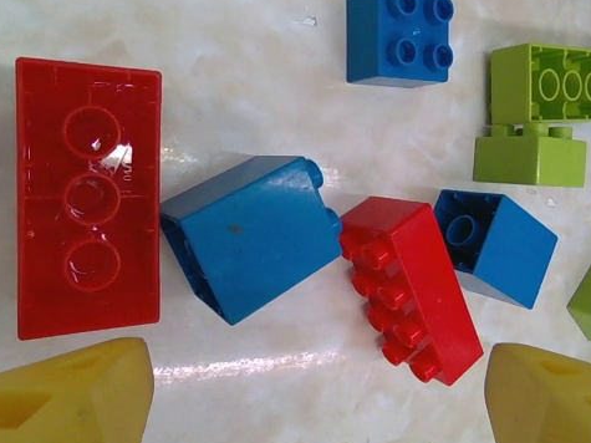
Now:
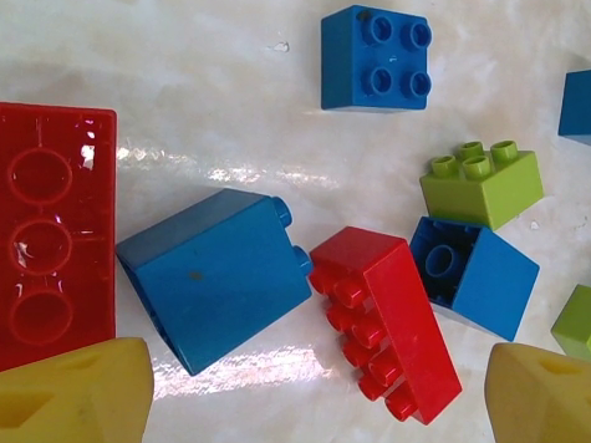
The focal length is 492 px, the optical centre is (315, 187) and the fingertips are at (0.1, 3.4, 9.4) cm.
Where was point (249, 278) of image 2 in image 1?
[285, 233]
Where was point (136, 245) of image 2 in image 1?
[178, 202]
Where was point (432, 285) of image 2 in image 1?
[453, 254]
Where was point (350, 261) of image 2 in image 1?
[377, 225]
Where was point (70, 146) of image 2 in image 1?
[118, 105]
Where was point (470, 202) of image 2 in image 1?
[490, 174]
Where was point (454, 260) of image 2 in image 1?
[475, 229]
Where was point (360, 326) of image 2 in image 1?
[386, 288]
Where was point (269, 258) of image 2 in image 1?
[302, 216]
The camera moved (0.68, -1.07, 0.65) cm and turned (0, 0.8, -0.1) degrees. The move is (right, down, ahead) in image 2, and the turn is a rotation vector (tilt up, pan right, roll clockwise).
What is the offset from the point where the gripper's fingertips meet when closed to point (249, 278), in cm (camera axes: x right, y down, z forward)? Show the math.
Match in image 1: (285, 233)
Lens distortion: small
Corrected for the turn = (285, 233) rotated by (0, -0.8, 0.1) degrees = (278, 233)
Parallax in y = 233 - 278 = -45 px
Pixels from centre = 233 - 187 = 46 px
Depth = (focal length · move down - pixels from centre · move ahead) / parallax = (492 · (-1.07) - 46 · 0.65) / (-45) = (-526.44 - 29.9) / (-45) = -556.34 / (-45) = 12.4 cm
Right of the camera = (x - centre x) · depth / focal length = (249 - 315) · 12.4 / 492 = -1.7 cm
Down from the camera = (y - centre y) · depth / focal length = (278 - 187) · 12.4 / 492 = 2.3 cm
Offset = (right, down, depth) - fingertips = (-1.7, 2.3, 12.4) - (0.1, 3.4, 9.4) = (-1.8, -1.1, 3.0) cm
Would closing now pinch that exact spot? no
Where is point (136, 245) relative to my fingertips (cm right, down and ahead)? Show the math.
Match in image 1: (178, 202)
Lens distortion: small
Corrected for the turn = (178, 202) rotated by (0, -0.8, 0.1) degrees = (171, 202)
Parallax in y = 202 - 245 = -43 px
Pixels from centre = 202 - 187 = 15 px
Depth = (focal length · move down - pixels from centre · move ahead) / parallax = (492 · (-1.07) - 15 · 0.65) / (-43) = (-526.44 - 9.75) / (-43) = -536.19 / (-43) = 12.5 cm
Right of the camera = (x - centre x) · depth / focal length = (136 - 315) · 12.5 / 492 = -4.5 cm
Down from the camera = (y - centre y) · depth / focal length = (245 - 187) · 12.5 / 492 = 1.5 cm
Offset = (right, down, depth) - fingertips = (-4.5, 1.5, 12.5) - (0.1, 3.4, 9.4) = (-4.6, -1.9, 3.1) cm
Would closing now pinch that exact spot? no
